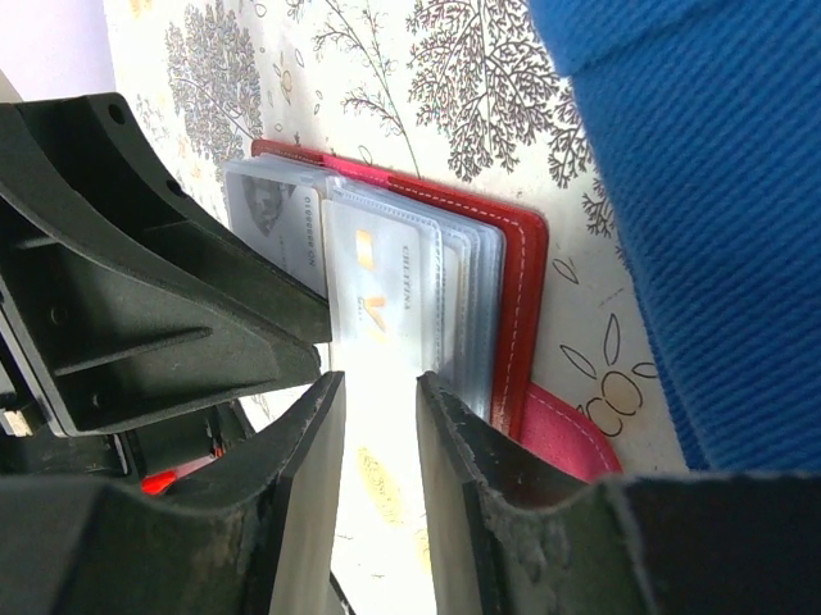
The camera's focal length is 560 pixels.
1. Measured from the camera, is the small red folding card holder @ (524,227) closer or farther than the blue cloth @ (751,96)?
farther
2. Is the blue cloth @ (751,96) located right or left of the gripper in the camera view?
right
3. Keeping the small red folding card holder @ (524,227) fixed, does the gripper need to slide rightward to come in line with it?
yes
